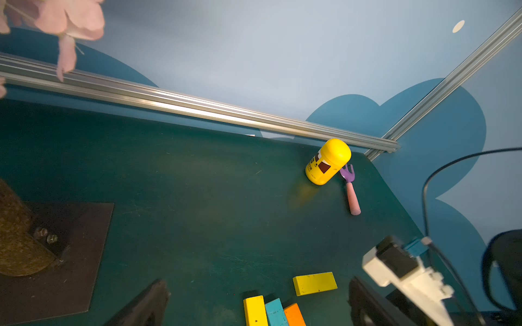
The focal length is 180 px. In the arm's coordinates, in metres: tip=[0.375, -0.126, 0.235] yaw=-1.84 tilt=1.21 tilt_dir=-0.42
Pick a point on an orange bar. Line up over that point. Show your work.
Orange bar: pixel (292, 311)
Spot straight below the gripper: (196, 316)
Offset right in the image ~ 0.144 m
Offset up in the image ~ 0.009 m
Image right, in the arm's axes = (cos(yaw), sin(yaw)) = (cos(-1.84), sin(-1.84)) = (-0.266, -0.964)
Image up, in the arm's axes = (-sin(yaw), cos(yaw)) = (0.964, -0.266)
Move = offset right * image right + offset up * image up = 0.144 * (-0.266, -0.964) + 0.009 * (0.964, -0.266) = (-0.030, -0.141) m
Goal = tip + move = (0.375, -0.126) + (-0.030, -0.141) = (0.345, -0.267) m
Distance to move = sqrt((-0.030)**2 + (-0.141)**2) = 0.144 m
Lined up already (within 0.02 m)? 0.144 >= 0.02, so no
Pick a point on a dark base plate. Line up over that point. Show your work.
Dark base plate: pixel (51, 293)
Spot straight below the gripper: (196, 316)
Offset right in the image ~ -0.171 m
Offset up in the image ~ 0.015 m
Image right, in the arm's axes = (cos(yaw), sin(yaw)) = (cos(-1.84), sin(-1.84)) = (-0.266, -0.964)
Image up, in the arm's axes = (-sin(yaw), cos(yaw)) = (0.964, -0.266)
Move = offset right * image right + offset up * image up = -0.171 * (-0.266, -0.964) + 0.015 * (0.964, -0.266) = (0.060, 0.161) m
Goal = tip + move = (0.375, -0.126) + (0.060, 0.161) = (0.435, 0.035) m
Distance to move = sqrt(0.060**2 + 0.161**2) = 0.172 m
Lined up already (within 0.02 m)? 0.172 >= 0.02, so no
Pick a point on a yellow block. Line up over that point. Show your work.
Yellow block: pixel (312, 283)
Spot straight below the gripper: (196, 316)
Offset right in the image ~ 0.191 m
Offset up in the image ~ 0.050 m
Image right, in the arm's axes = (cos(yaw), sin(yaw)) = (cos(-1.84), sin(-1.84)) = (-0.266, -0.964)
Image up, in the arm's axes = (-sin(yaw), cos(yaw)) = (0.964, -0.266)
Move = offset right * image right + offset up * image up = 0.191 * (-0.266, -0.964) + 0.050 * (0.964, -0.266) = (-0.003, -0.197) m
Goal = tip + move = (0.375, -0.126) + (-0.003, -0.197) = (0.372, -0.323) m
Distance to move = sqrt((-0.003)**2 + (-0.197)**2) = 0.197 m
Lined up already (within 0.02 m)? 0.197 >= 0.02, so no
